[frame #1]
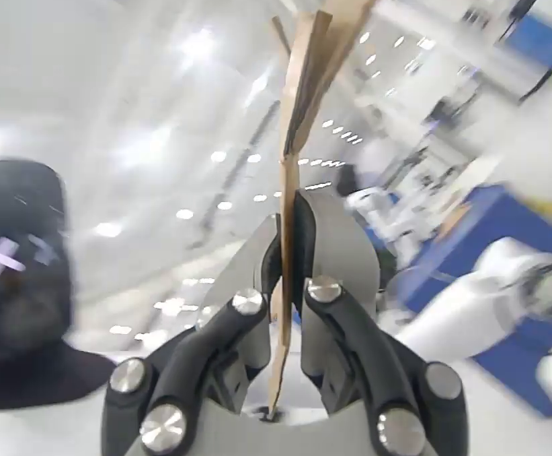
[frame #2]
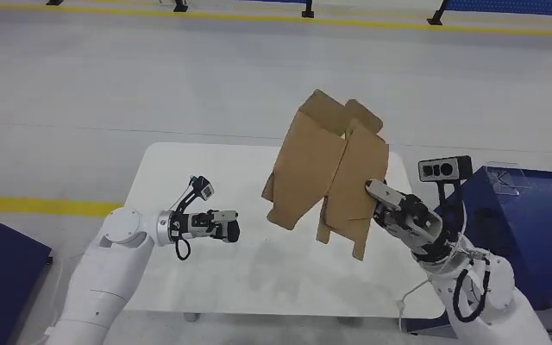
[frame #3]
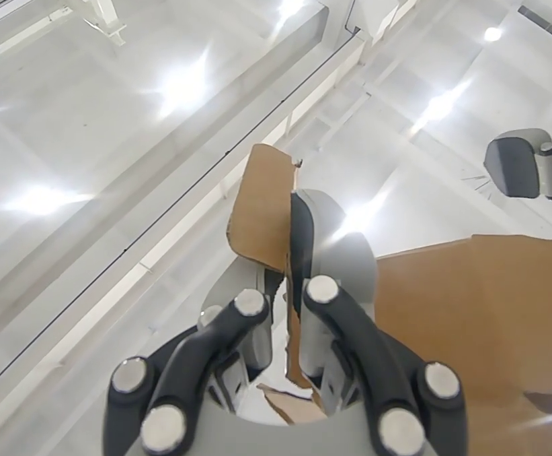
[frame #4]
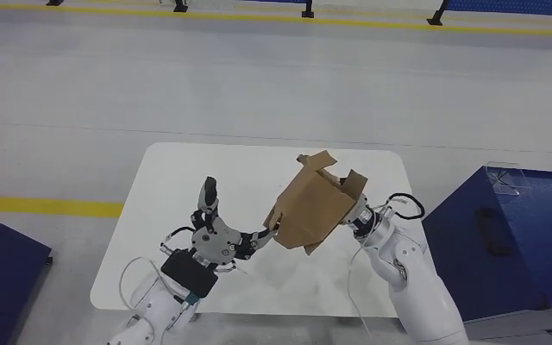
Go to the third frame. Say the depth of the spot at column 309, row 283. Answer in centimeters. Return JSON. {"result_cm": 9.0}
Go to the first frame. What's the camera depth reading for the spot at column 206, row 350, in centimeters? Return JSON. {"result_cm": 7.6}
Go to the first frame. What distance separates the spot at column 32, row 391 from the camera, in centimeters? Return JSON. {"result_cm": 30.8}
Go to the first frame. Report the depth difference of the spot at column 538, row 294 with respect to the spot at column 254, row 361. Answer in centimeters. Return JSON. {"result_cm": 25.9}
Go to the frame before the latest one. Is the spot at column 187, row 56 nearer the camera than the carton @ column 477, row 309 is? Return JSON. {"result": false}
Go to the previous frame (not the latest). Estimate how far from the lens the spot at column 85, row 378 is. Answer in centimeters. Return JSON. {"result_cm": 400.9}
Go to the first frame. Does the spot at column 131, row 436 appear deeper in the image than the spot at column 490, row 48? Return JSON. {"result": false}
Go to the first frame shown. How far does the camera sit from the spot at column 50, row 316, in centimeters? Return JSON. {"result_cm": 35.6}
